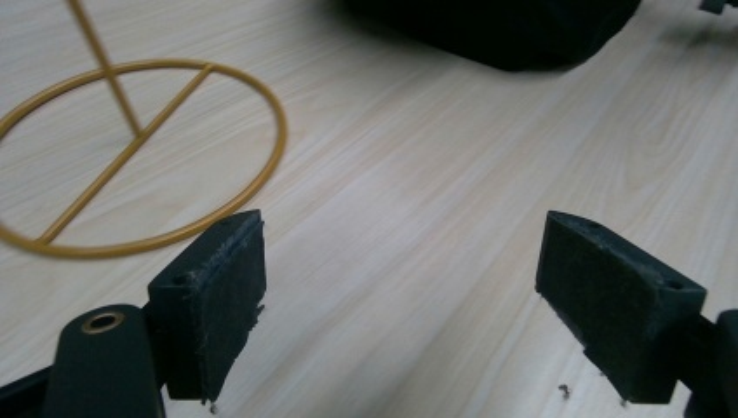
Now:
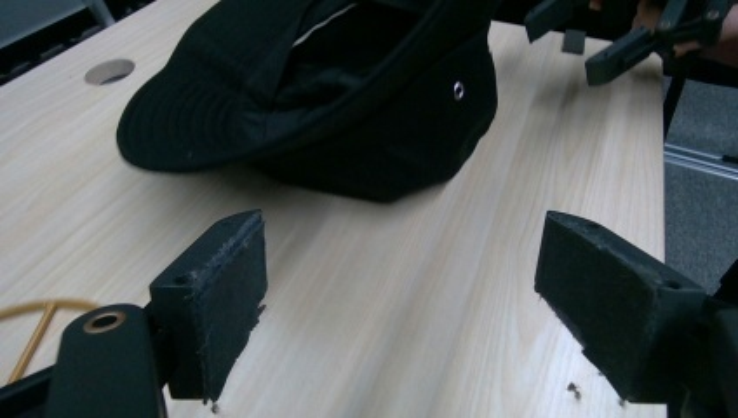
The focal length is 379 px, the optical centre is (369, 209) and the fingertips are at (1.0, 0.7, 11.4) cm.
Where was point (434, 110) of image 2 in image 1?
out of view
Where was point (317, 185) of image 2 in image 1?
[444, 43]
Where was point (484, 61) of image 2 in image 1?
out of view
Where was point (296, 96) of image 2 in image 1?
out of view
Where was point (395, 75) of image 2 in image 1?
out of view
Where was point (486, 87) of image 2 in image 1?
out of view
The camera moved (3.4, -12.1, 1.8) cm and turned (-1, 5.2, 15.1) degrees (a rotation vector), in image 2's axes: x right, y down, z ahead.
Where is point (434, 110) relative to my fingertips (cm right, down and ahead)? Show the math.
Match in image 1: out of view, so can't triangulate
Estimated depth ~ 22.3 cm
Right of the camera = (x - centre x) * depth / focal length = (434 - 369) * 22.3 / 379 = 3.8 cm
Down from the camera = (y - centre y) * depth / focal length = (110 - 209) * 22.3 / 379 = -5.8 cm
From the fingertips = (right, down, depth) - fingertips = (3.8, -5.8, 22.3) - (1.0, 0.7, 11.4) = (2.8, -6.5, 10.9) cm
Between the fingers? no
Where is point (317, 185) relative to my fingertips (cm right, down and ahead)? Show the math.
Match in image 1: (444, 43)
Lens distortion: small
Corrected for the turn = (444, 43) rotated by (1, -5.2, -15.1) degrees = (363, 27)
Shift in y = 27 - 185 = -158 px
Pixels from centre = 27 - 209 = -182 px
Depth = (focal length * move down - pixels from centre * move ahead) / shift = (379 * (-12.1) - (-182) * 1.8) / (-158) = (-4585.9 - (-327.6)) / (-158) = -4258.3 / (-158) = 27.0 cm
Right of the camera = (x - centre x) * depth / focal length = (317 - 369) * 27.0 / 379 = -3.7 cm
Down from the camera = (y - centre y) * depth / focal length = (185 - 209) * 27.0 / 379 = -1.7 cm
From the fingertips = (right, down, depth) - fingertips = (-3.7, -1.7, 27.0) - (1.0, 0.7, 11.4) = (-4.7, -2.4, 15.6) cm
Between the fingers? no
